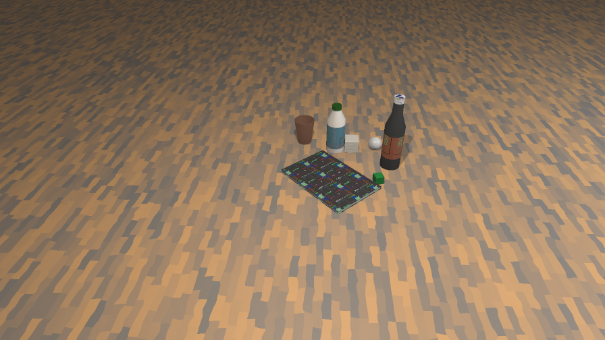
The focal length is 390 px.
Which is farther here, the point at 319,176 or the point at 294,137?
the point at 294,137

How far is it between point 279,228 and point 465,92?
1.096 m

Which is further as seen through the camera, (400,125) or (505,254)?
(400,125)

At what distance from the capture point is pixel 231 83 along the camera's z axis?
5.689 ft

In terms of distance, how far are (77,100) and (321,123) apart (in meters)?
1.007

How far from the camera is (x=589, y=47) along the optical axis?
82.84 inches

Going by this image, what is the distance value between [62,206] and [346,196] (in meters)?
0.772

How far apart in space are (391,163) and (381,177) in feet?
0.260

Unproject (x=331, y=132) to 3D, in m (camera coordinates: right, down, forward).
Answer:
(0.090, -0.118, 1.234)

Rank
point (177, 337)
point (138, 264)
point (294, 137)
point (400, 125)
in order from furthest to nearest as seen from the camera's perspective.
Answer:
point (294, 137) > point (400, 125) > point (138, 264) > point (177, 337)

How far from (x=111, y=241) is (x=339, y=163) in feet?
2.167

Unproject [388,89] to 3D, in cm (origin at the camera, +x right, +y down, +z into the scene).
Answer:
(36.8, -34.5, 167.6)

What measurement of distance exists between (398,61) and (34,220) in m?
1.635

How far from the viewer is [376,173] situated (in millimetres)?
1141

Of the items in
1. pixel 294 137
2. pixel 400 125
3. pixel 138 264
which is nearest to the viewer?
pixel 138 264

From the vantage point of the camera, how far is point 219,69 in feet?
6.137

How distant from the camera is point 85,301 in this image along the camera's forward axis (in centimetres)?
81.8

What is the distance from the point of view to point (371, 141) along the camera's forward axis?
4.159 feet

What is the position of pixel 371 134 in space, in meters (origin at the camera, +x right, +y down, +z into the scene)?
(0.240, -0.124, 1.370)

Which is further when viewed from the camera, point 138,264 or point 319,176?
point 319,176

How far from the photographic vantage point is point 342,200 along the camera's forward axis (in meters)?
1.066

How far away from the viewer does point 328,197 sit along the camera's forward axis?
107.6cm

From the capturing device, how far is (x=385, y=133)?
1144 mm
